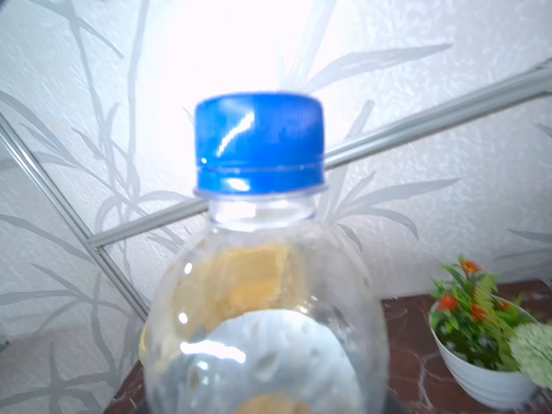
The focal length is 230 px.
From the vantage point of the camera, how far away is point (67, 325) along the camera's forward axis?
0.68 meters

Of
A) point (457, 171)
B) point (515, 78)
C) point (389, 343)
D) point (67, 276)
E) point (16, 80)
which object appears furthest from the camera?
point (67, 276)

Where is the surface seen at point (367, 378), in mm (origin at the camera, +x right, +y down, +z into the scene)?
(26, 45, 66)

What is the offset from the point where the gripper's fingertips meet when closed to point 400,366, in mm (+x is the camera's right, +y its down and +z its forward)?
(247, 241, 369)

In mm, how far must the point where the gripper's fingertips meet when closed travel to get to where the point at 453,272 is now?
409

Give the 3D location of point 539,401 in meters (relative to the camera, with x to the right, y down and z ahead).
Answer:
(0.389, 0.268, 0.359)

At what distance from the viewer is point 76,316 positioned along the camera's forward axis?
0.71 m

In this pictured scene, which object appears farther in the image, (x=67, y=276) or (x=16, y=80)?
(x=67, y=276)

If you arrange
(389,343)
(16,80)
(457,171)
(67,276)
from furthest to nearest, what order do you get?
(67,276), (16,80), (389,343), (457,171)

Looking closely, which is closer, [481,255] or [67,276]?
[481,255]

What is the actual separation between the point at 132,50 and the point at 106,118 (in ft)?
0.60

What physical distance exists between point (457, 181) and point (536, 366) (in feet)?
1.00

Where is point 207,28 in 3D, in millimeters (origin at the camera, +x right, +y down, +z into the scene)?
(-133, -324, 448)

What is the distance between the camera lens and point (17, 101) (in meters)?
0.60

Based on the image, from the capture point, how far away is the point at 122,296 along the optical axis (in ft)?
2.78

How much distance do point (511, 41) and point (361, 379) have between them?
53.7cm

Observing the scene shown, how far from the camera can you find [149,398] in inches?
2.39

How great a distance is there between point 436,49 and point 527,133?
0.21 meters

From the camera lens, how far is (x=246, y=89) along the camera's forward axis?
484 millimetres

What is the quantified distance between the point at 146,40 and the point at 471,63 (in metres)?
0.61

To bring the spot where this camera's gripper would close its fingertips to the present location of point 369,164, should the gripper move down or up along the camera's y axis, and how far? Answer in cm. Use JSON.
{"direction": "up", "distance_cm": 13.5}

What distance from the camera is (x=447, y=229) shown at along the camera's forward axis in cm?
52.6

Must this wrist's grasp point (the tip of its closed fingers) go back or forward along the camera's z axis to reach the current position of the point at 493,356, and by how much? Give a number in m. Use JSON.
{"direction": "forward", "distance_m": 0.256}

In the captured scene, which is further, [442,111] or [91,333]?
[91,333]

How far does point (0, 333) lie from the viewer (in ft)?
1.79

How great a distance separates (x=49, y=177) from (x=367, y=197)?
3.082 ft

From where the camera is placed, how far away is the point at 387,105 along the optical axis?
0.45 metres
